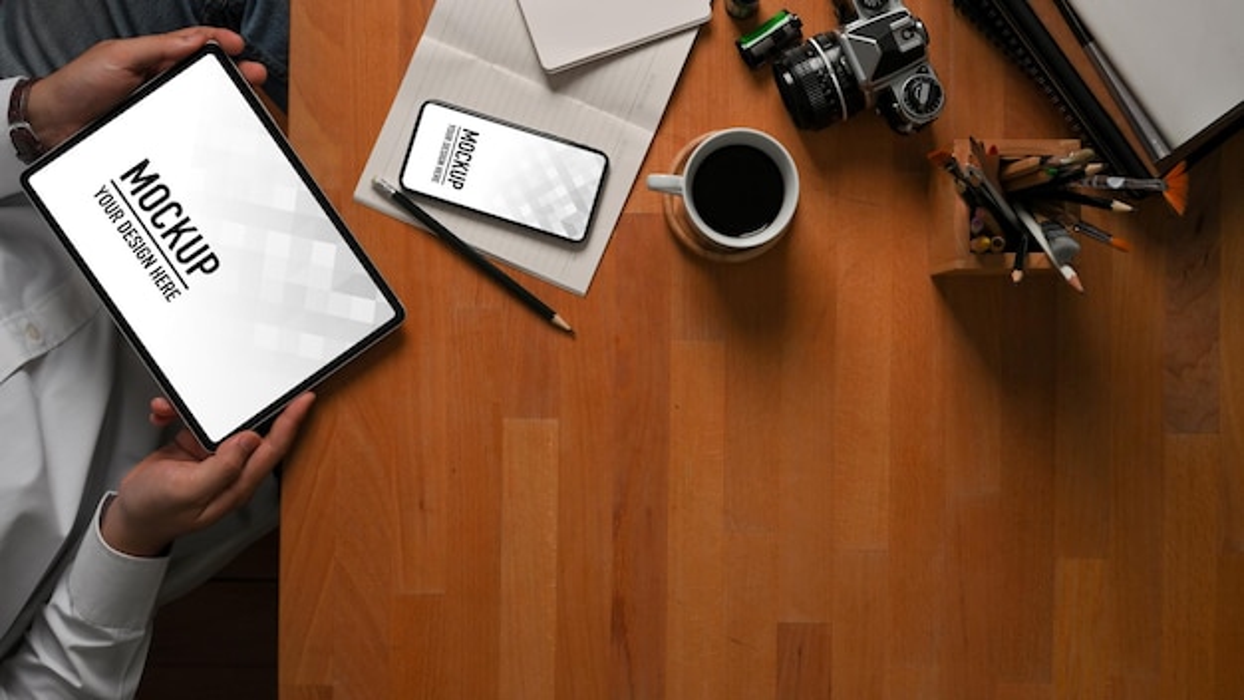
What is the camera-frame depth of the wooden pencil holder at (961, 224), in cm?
64.4
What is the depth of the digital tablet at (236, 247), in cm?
67.3
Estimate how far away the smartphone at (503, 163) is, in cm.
69.4
